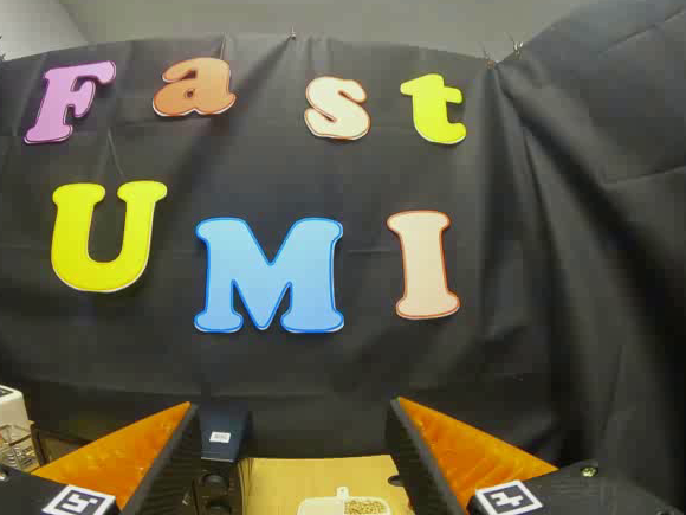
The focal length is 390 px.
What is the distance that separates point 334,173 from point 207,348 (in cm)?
55.7

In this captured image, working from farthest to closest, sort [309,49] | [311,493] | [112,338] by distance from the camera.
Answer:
[309,49]
[112,338]
[311,493]

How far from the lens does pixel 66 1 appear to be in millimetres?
1385

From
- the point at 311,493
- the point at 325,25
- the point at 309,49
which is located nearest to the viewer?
the point at 311,493

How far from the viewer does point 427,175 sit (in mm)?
955

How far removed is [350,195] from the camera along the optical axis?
90.8 centimetres

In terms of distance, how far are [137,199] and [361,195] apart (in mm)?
547

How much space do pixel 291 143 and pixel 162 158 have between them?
1.079 feet

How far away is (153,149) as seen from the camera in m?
0.838

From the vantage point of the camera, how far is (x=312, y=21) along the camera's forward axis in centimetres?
199.1

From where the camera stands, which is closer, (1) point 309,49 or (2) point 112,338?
(2) point 112,338

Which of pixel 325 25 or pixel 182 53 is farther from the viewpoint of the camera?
pixel 325 25

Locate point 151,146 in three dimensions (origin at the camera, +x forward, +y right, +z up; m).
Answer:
(0.839, -0.478, 0.322)

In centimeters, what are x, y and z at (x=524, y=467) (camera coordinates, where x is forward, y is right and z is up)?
(9.0, 5.8, -7.2)

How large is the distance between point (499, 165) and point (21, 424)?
1.352 m

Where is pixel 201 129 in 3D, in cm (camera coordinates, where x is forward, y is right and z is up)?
(86.9, -35.2, 37.1)

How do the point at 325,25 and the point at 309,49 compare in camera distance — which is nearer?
the point at 309,49

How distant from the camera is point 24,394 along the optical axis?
671 millimetres

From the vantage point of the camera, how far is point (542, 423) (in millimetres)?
813

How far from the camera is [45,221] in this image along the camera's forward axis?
2.473ft

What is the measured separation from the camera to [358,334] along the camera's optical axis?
0.851m

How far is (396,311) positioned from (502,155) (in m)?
0.589

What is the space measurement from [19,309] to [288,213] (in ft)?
2.506
